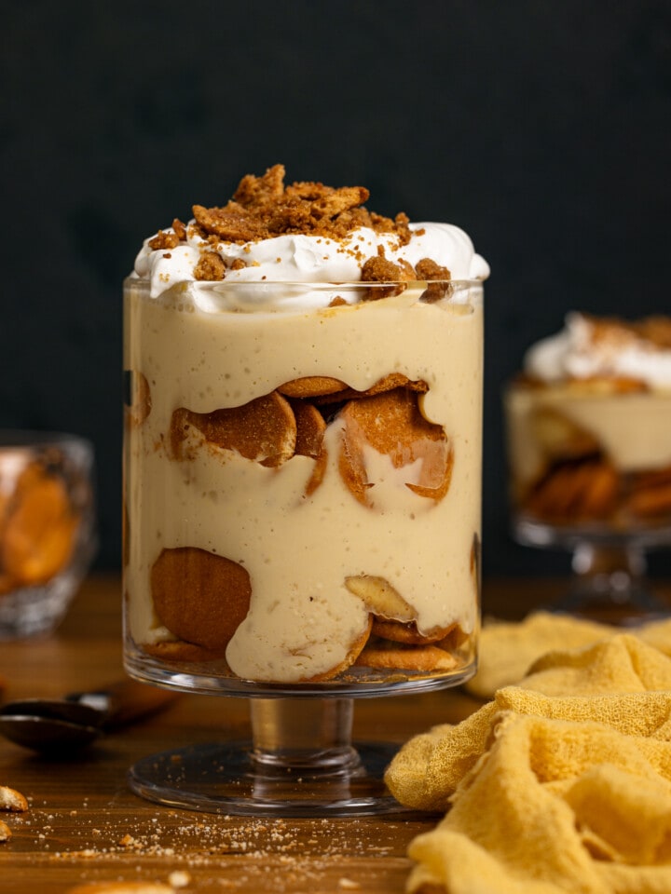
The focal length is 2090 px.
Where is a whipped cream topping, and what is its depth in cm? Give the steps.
Location: (305, 260)
Opposite edges: (134, 274), (472, 249)
Size in pixels = sqrt((472 - 134)**2 + (274 - 249)**2) = 339 px
True size ~ 9.5 cm
Distance = focal length * true size / size in pixels = 2090 * 9.5 / 339 = 58.6 cm
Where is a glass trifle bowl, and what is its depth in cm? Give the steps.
Location: (301, 520)
Opposite edges: (278, 813), (320, 282)
Size in pixels = sqrt((320 - 278)**2 + (813 - 282)**2) = 533 px
True size ~ 15.0 cm
Distance = focal length * true size / size in pixels = 2090 * 15.0 / 533 = 58.8 cm
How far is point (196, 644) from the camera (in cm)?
59.4
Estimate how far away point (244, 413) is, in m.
0.581
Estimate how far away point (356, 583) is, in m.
0.588
